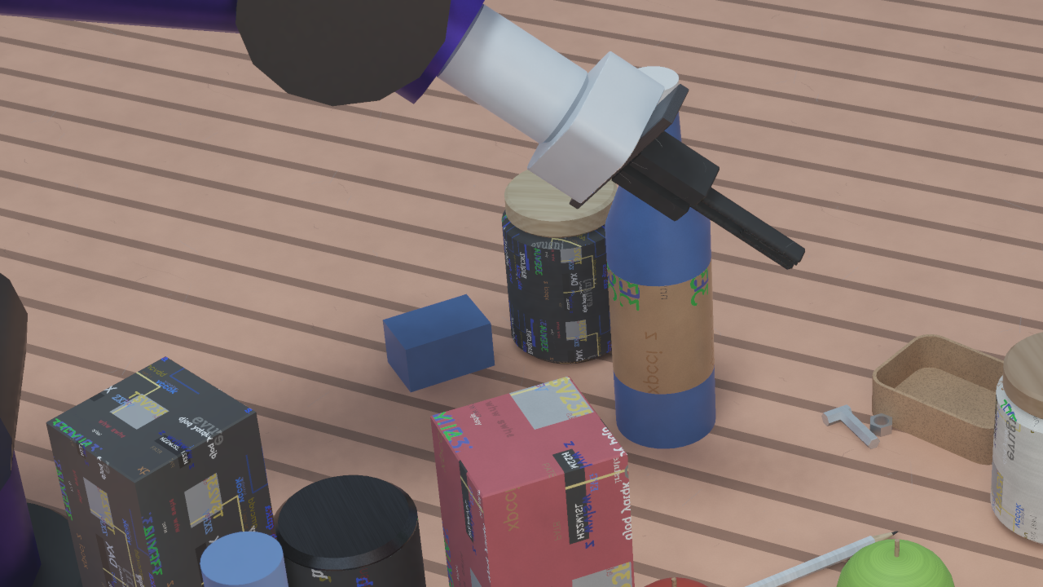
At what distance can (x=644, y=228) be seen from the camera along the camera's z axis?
1294mm

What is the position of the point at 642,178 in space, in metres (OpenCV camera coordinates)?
(0.062, -0.059, 1.196)

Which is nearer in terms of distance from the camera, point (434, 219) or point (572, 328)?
point (572, 328)

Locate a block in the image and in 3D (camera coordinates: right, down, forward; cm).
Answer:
(438, 342), at (-5.1, 3.0, 142.7)

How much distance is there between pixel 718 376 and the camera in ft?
4.688

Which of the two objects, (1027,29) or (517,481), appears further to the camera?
(1027,29)

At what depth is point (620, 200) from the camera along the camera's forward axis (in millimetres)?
1302

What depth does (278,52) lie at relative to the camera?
3.700ft

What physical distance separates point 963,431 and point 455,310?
32.6cm

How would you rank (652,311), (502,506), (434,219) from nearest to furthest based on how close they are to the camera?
(502,506) < (652,311) < (434,219)

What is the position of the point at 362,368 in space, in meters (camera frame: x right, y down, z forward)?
(-0.100, 0.048, 1.462)

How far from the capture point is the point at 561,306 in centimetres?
142.0

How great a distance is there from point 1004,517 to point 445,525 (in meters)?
0.350

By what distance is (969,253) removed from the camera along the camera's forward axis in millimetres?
1524

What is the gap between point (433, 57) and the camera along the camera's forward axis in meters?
1.141

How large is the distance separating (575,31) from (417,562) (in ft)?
2.471

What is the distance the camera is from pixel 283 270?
5.136ft

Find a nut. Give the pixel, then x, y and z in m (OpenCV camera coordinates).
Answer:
(881, 425), at (0.213, 0.078, 1.376)

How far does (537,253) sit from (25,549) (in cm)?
35.8
